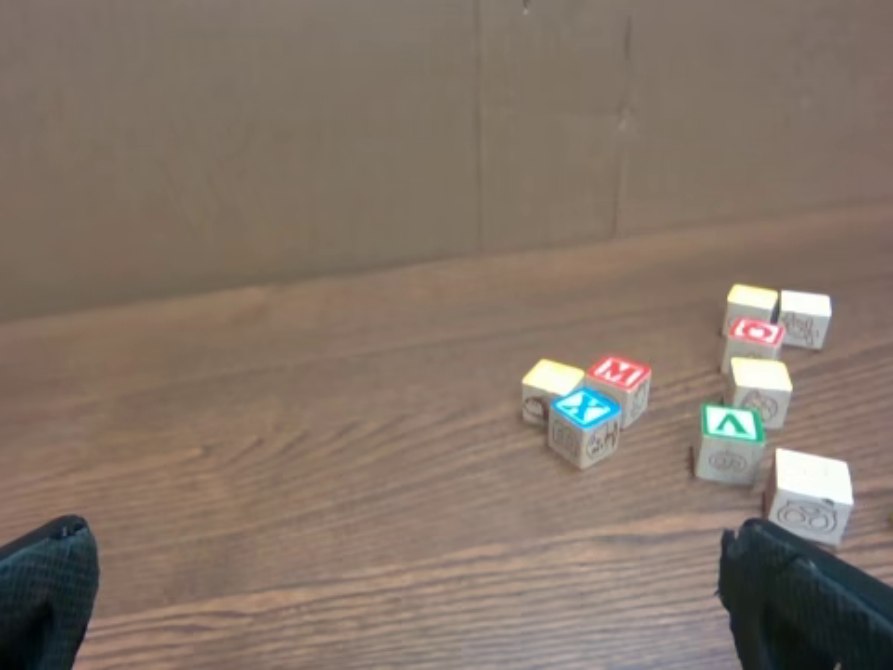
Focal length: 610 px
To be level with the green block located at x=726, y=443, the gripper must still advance 18.8 centimeters.
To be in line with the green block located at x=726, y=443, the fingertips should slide 16.9 centimeters to the right.
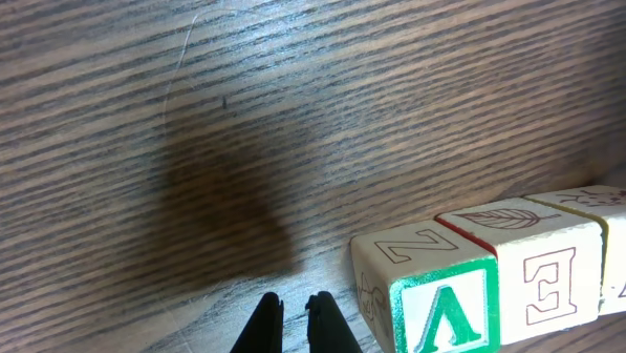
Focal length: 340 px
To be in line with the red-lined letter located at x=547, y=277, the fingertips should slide 6.8 centimeters to the right.
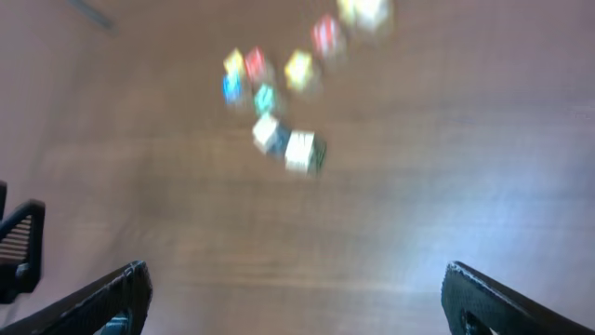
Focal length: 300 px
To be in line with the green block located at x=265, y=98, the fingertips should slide 3.9 centimeters to the left.
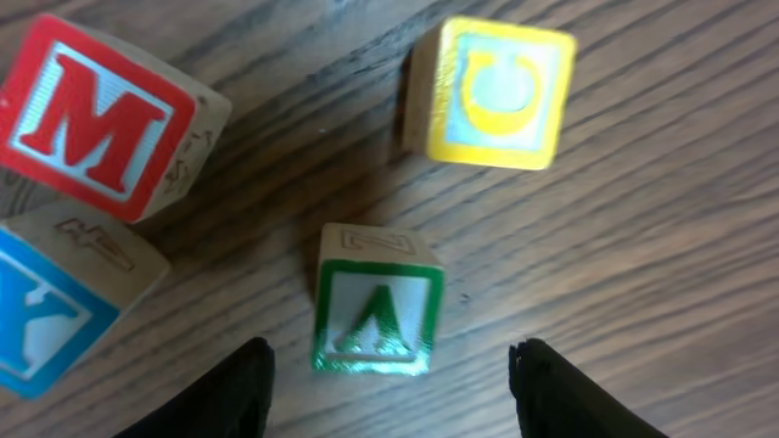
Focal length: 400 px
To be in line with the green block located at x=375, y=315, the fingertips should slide 0.3 centimeters to the left.
